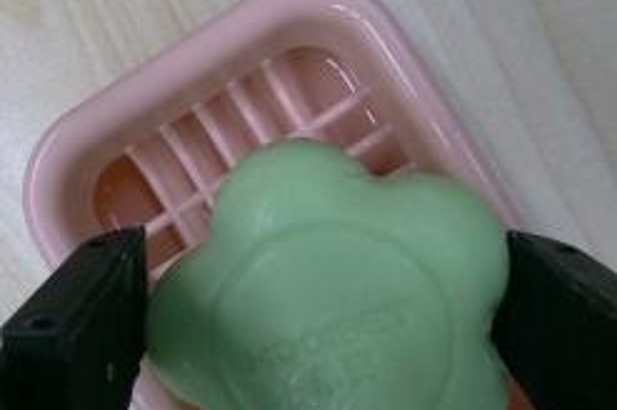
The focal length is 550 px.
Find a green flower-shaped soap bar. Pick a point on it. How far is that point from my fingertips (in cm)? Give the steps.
Where the fingertips would meet: at (311, 253), depth: about 11.2 cm
Green flower-shaped soap bar: at (318, 316), depth: about 7.3 cm
Ahead = object depth - fingertip depth = 7.3 - 11.2 = -3.9 cm
Right of the fingertips: about -0.2 cm
Down from the fingertips: about 0.6 cm
Total distance = sqrt(ahead^2 + right^2 + down^2) = sqrt((-3.9)^2 + (-0.2)^2 + 0.6^2) = 4.0 cm
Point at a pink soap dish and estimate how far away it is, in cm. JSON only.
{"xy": [301, 66], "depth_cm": 12.0}
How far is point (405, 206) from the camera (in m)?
0.075
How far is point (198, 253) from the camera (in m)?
0.079
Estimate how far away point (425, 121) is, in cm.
10.6
